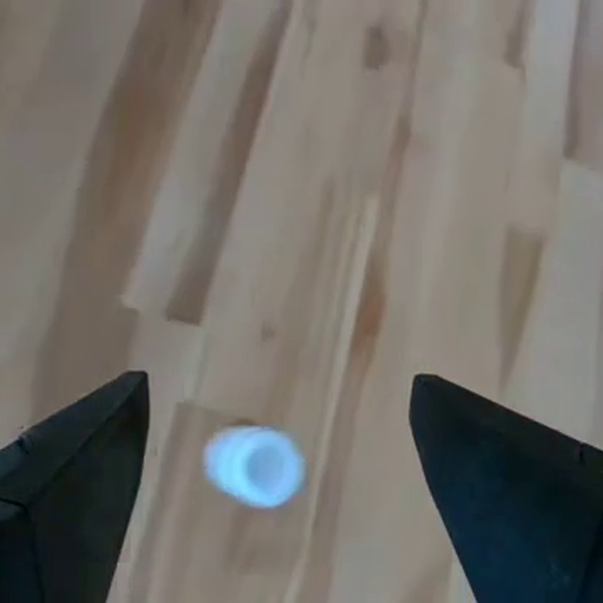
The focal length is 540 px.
the white bottle, width
3.6 cm
Please tell me the depth of the white bottle as seen from the camera.
24.4 cm
